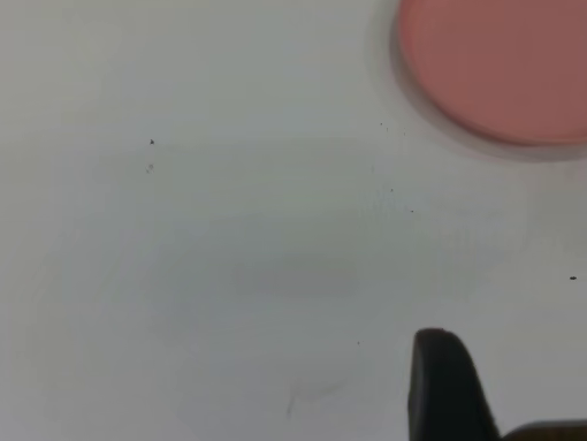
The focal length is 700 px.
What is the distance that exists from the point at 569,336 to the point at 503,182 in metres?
0.110

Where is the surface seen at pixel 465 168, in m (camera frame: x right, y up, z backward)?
(0.118, 0.036, -0.486)

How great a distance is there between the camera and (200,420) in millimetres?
415

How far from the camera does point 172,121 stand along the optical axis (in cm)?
50.3

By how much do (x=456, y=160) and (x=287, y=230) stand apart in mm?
128

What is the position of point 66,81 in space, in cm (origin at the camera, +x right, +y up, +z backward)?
(-16.6, 10.2, -51.8)

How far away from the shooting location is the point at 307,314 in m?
0.442

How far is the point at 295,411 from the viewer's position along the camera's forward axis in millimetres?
417

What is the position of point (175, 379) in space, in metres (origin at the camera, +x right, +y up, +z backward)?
(-0.071, -0.096, -0.425)

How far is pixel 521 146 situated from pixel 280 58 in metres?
0.186

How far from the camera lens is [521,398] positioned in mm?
419

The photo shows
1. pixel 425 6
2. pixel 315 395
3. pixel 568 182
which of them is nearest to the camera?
pixel 315 395

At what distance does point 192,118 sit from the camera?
0.505 metres

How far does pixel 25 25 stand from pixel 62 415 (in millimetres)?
299

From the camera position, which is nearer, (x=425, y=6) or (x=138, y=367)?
(x=138, y=367)

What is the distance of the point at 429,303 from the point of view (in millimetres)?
445

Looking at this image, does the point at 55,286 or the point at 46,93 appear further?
the point at 46,93

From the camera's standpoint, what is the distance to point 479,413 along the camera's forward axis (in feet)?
0.320

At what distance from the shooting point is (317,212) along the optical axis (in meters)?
0.472

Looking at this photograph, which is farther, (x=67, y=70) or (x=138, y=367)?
(x=67, y=70)

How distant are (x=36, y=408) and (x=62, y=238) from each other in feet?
0.356

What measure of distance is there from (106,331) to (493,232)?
256mm

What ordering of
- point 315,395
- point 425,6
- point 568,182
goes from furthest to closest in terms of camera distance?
1. point 425,6
2. point 568,182
3. point 315,395
